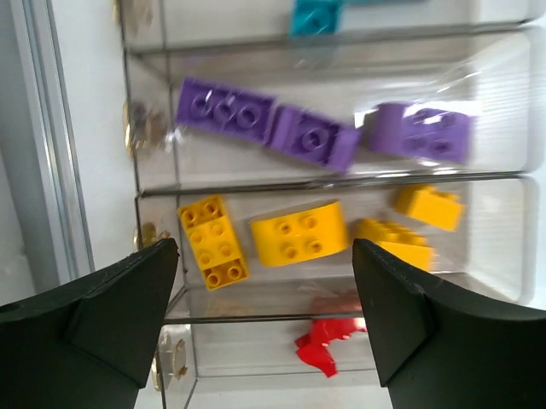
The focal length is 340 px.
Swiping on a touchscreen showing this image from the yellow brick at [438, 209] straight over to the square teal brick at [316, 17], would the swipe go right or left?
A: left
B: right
A: left
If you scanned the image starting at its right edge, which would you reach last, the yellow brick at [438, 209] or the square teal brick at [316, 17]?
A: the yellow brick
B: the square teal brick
B: the square teal brick
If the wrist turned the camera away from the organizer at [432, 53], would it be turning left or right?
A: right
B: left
B: left
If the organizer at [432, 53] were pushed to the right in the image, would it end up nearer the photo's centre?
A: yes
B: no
B: no
